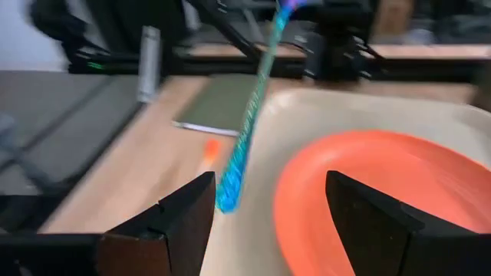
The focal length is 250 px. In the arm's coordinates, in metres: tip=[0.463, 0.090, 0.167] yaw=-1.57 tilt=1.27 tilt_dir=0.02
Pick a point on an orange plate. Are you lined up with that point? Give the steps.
Orange plate: pixel (401, 164)
Where the gripper would land if it went straight down: below the image
Gap right in the image ≈ 0.162 m
Gap up in the image ≈ 0.138 m
Image right, in the arm's axes = (cos(yaw), sin(yaw)) = (cos(-1.57), sin(-1.57)) = (0.001, -1.000)
Image up, in the arm's axes = (-sin(yaw), cos(yaw)) = (1.000, 0.001)
Move = gap right * image right + gap up * image up = 0.162 * (0.001, -1.000) + 0.138 * (1.000, 0.001) = (0.138, -0.162) m
Goal = tip + move = (0.463, 0.090) + (0.138, -0.162) = (0.601, -0.072) m
Length of the move = sqrt(0.138^2 + (-0.162)^2) = 0.213 m
Lined up (within 0.02 m)? 0.213 >= 0.02, so no
